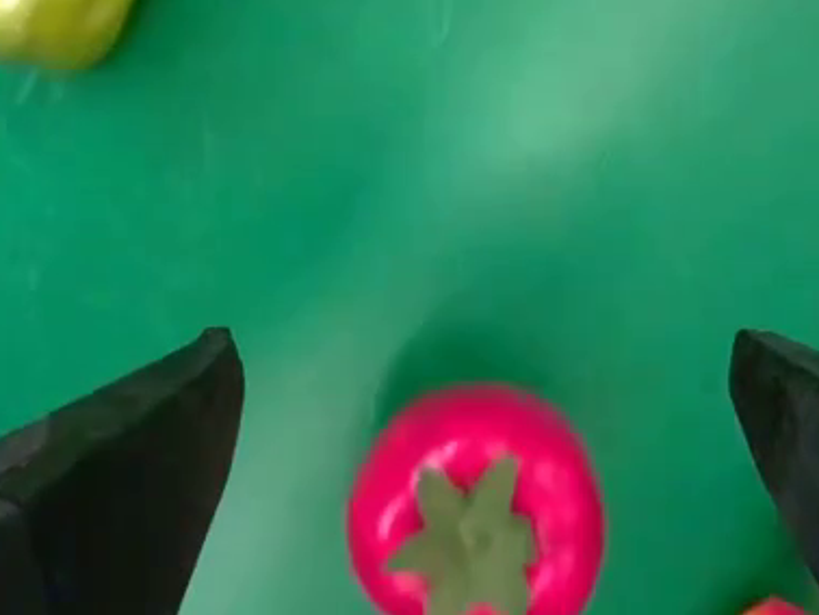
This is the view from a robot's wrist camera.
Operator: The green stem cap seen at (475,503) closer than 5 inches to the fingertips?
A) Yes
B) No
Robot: A
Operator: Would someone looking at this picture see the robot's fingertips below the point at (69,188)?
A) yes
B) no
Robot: A
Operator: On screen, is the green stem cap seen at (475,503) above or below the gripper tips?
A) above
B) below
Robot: B
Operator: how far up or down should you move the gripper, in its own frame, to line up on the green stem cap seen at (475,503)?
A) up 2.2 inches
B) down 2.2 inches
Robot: B
